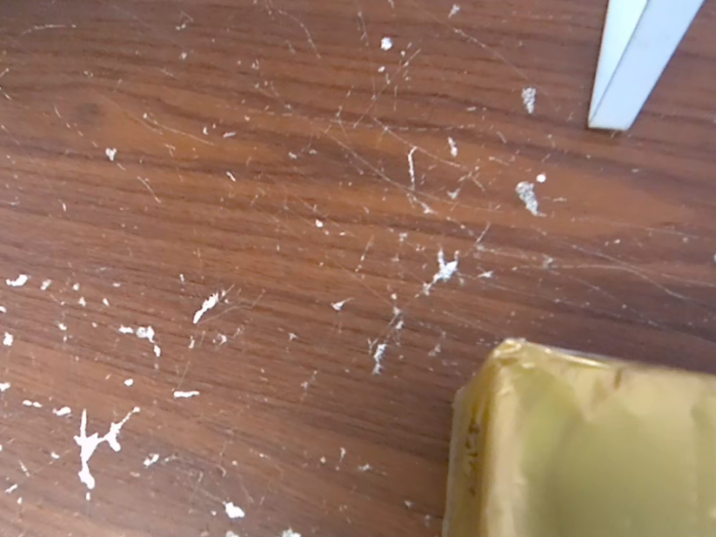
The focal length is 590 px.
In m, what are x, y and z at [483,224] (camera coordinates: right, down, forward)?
(0.042, -0.013, 0.232)

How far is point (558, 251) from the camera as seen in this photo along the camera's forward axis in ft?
0.748

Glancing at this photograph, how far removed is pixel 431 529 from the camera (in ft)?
0.645

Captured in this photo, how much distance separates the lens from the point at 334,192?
0.785 feet

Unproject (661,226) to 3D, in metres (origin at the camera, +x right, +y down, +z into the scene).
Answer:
(0.098, -0.011, 0.229)

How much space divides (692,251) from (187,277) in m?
0.174

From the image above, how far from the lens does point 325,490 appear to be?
7.91 inches

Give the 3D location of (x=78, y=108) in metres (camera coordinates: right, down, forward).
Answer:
(-0.131, -0.071, 0.260)

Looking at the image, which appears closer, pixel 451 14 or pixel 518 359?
pixel 518 359

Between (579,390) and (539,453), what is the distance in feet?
0.050

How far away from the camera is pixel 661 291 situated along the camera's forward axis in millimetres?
222

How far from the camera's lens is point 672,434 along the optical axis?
134mm

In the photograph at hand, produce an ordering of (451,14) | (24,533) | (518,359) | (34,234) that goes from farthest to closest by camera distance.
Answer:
(451,14), (34,234), (24,533), (518,359)

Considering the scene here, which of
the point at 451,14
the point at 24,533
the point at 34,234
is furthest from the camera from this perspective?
the point at 451,14

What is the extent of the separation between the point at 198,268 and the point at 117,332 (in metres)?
0.042

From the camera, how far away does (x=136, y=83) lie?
0.862 feet

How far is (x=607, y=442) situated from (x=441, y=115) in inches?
5.77

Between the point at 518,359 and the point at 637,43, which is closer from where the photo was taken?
the point at 518,359

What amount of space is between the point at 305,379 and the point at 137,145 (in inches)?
4.91

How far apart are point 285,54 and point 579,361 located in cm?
17.9

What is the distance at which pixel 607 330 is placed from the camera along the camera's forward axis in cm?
21.8

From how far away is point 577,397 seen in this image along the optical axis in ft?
0.451

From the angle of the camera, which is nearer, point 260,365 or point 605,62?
point 260,365
